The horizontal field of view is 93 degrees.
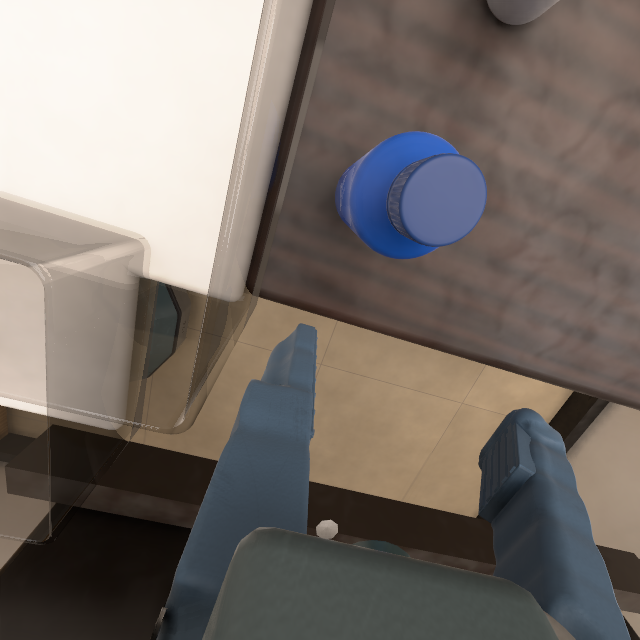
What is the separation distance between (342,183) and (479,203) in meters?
0.087

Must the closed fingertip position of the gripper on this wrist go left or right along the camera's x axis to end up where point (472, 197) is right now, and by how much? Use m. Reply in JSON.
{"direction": "right", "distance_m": 0.046}

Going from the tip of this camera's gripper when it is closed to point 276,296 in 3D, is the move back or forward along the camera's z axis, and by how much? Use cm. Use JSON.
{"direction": "forward", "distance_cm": 7.9}

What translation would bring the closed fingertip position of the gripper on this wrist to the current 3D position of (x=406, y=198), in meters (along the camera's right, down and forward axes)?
(0.028, -0.050, -0.069)

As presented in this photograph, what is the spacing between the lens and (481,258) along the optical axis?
218 millimetres

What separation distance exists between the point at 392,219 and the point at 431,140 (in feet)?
0.109

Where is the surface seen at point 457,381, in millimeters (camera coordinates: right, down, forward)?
(538, 241, 1188)

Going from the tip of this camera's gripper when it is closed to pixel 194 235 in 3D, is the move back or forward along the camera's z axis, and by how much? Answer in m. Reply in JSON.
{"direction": "forward", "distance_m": 0.039}

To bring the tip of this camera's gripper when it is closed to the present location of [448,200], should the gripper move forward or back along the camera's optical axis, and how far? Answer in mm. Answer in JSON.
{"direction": "back", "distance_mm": 68}

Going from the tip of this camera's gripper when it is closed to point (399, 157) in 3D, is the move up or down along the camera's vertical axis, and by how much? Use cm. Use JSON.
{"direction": "up", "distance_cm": 7.1}

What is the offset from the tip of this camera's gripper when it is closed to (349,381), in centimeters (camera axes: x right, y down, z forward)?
(12.0, 22.2, 103.3)

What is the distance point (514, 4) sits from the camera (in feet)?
0.498

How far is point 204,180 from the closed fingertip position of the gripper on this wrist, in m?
0.120

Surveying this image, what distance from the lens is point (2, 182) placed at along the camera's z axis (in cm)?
17.6

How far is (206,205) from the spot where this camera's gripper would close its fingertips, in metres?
0.111

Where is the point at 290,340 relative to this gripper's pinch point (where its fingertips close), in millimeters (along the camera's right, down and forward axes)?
(-7, -9, -18)

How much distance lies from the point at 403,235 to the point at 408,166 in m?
0.020

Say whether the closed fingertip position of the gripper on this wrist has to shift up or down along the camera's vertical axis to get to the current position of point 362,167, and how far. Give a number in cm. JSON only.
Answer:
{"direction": "up", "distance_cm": 7.1}

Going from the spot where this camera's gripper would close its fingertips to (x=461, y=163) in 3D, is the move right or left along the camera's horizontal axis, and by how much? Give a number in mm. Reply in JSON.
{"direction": "right", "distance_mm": 42}

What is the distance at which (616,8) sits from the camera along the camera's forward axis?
166 mm
